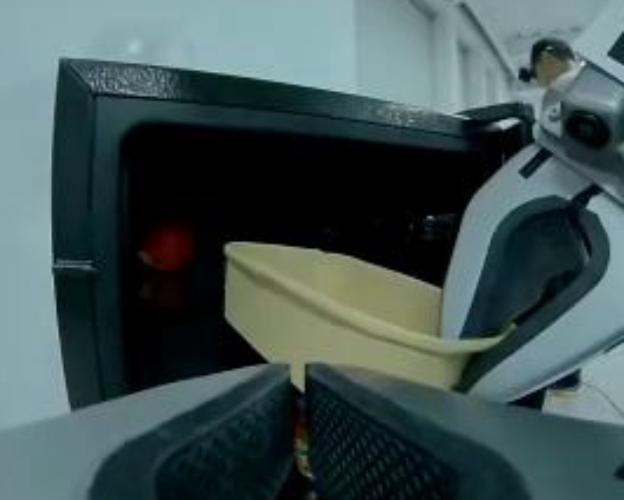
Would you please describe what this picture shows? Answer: A robot arm with a white and black gripper holds a pale yellow container at the opening of a dark, box-like compartment with a red object inside, while another gripper's dark fingers show at the bottom edge.
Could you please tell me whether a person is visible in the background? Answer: Yes, part of a person can be seen in the background.
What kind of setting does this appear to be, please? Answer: An indoor room with pale walls
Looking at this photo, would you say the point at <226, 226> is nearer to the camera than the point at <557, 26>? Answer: Yes
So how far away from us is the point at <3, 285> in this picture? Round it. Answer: 25 in
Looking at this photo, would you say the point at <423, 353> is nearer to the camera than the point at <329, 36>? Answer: Yes
